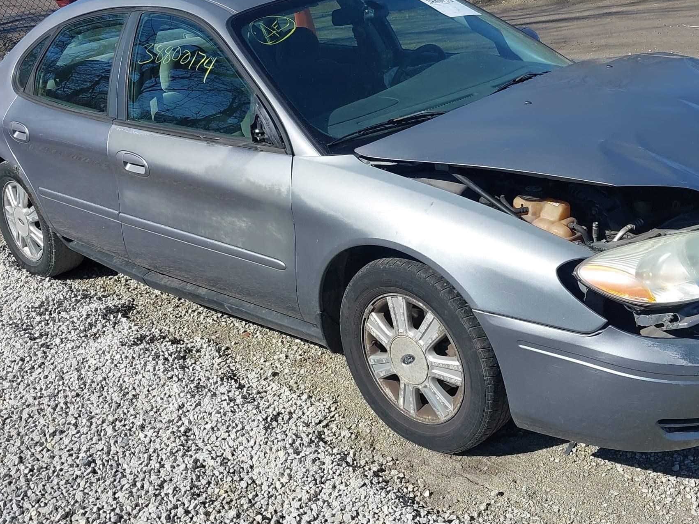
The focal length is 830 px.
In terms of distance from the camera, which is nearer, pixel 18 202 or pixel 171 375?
pixel 171 375

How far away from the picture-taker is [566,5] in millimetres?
13718

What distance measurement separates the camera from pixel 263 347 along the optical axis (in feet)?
13.7

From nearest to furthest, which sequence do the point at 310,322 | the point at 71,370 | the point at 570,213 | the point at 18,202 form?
the point at 570,213 → the point at 310,322 → the point at 71,370 → the point at 18,202

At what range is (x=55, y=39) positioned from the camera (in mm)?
4721

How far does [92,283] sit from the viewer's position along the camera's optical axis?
5.18 m

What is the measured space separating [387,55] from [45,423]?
2.24 meters

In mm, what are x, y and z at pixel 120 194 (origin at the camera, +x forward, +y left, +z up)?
(4143, 1117, 332)

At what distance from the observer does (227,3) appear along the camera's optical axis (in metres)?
3.75

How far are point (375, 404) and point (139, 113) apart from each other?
1807 millimetres

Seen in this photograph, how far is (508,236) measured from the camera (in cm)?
272

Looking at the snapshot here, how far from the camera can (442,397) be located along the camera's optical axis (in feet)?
10.1

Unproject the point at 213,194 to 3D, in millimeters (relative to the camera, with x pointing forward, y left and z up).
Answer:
(3617, 583, 293)

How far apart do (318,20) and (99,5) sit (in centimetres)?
131

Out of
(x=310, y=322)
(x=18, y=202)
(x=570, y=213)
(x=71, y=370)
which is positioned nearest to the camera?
(x=570, y=213)

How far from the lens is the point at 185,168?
12.2 ft

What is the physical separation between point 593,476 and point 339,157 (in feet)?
4.98

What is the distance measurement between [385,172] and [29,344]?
2403mm

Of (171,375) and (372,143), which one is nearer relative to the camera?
(372,143)

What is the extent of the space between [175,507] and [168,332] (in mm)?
1458

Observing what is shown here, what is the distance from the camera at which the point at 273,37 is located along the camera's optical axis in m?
3.63

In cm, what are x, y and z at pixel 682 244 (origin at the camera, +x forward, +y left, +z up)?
(261, -107, 5)
